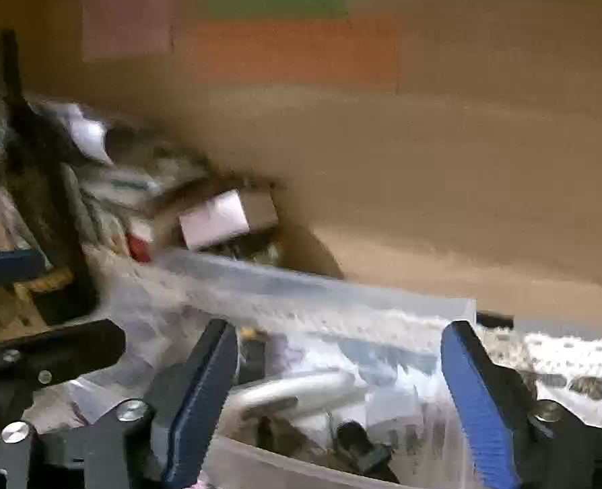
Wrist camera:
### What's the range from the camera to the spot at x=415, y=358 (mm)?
333 millimeters

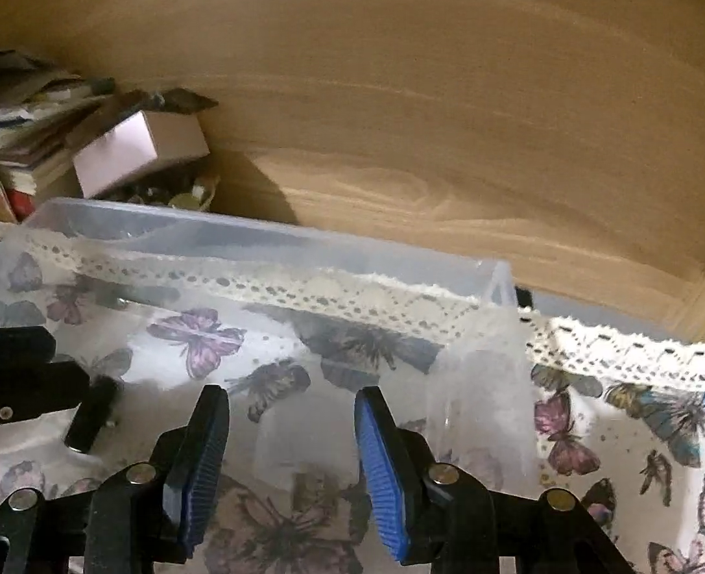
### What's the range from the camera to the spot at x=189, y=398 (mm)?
187 millimeters

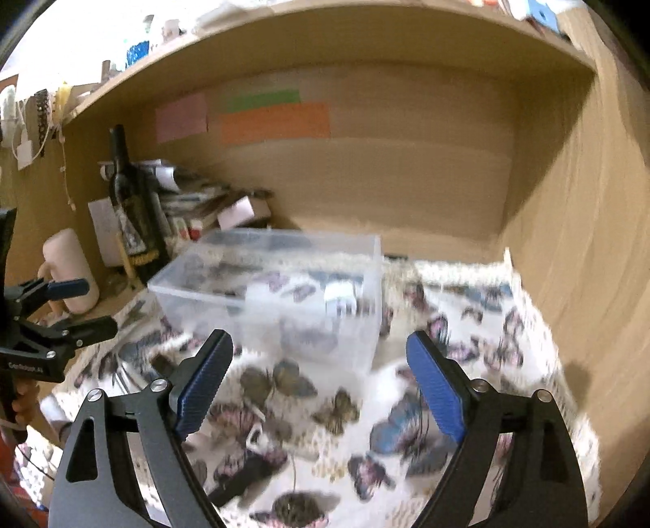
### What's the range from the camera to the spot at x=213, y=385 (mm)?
83 millimeters

